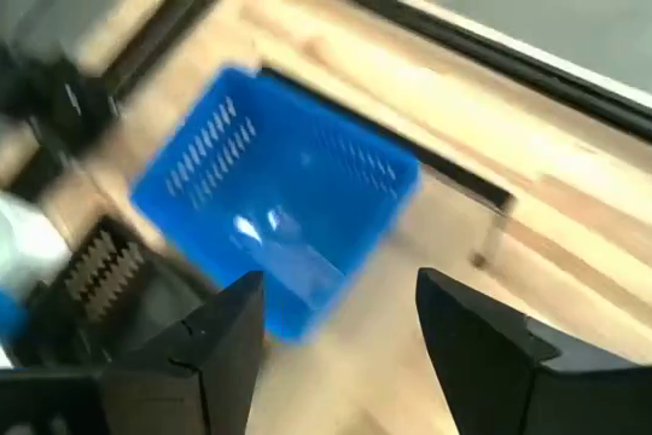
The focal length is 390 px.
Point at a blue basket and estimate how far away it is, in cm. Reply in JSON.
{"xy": [274, 186], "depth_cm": 28.9}
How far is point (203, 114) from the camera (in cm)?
26.4
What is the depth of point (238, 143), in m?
0.294
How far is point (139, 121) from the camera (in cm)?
57.7
